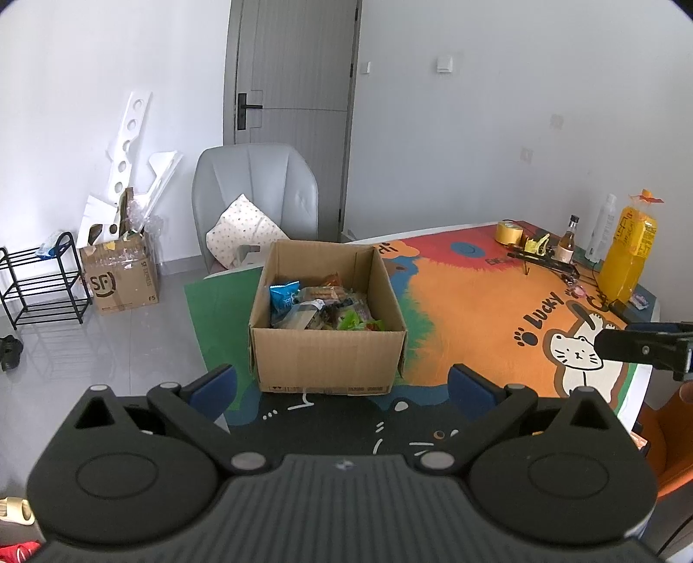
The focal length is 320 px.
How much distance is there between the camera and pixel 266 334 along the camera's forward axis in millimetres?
304

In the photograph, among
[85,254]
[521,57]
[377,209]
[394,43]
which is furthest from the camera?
[377,209]

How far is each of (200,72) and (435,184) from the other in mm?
1487

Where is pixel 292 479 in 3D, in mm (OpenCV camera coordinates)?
(-10, 36, 53)

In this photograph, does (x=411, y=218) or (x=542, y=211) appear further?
(x=411, y=218)

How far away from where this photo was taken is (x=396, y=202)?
1868mm

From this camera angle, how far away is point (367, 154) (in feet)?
6.564

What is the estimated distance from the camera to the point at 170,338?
144.9 centimetres

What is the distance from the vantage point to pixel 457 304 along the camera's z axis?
1.818 ft

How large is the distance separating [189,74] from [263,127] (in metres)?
0.601

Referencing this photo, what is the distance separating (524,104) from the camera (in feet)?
3.285

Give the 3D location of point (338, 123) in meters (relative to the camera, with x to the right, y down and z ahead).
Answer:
(-0.037, -1.156, 2.038)

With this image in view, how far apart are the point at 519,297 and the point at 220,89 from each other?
186.8cm

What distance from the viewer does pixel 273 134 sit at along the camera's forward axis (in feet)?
6.111

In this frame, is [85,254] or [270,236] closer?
[270,236]

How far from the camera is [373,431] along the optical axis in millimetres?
327

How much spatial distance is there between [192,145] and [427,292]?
1.712m

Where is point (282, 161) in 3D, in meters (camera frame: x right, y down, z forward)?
(-0.237, -0.494, 1.158)

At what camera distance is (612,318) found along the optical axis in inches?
21.81

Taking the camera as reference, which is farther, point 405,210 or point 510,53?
point 405,210

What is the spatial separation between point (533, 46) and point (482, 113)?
0.420m

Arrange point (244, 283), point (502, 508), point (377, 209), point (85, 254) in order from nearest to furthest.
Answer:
point (502, 508) < point (244, 283) < point (85, 254) < point (377, 209)

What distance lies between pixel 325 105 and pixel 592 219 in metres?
1.755
